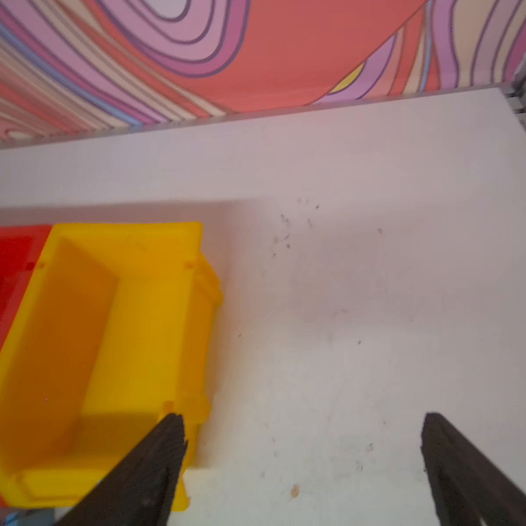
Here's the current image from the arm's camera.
Input: Camera distance of the yellow bin at (x=101, y=364), in metres? A rough figure will do.
Output: 0.26 m
Input: From the jaws, how far left or right is the yellow bin at (x=101, y=364), in metres? A rough figure will do.
Output: left by 0.17 m
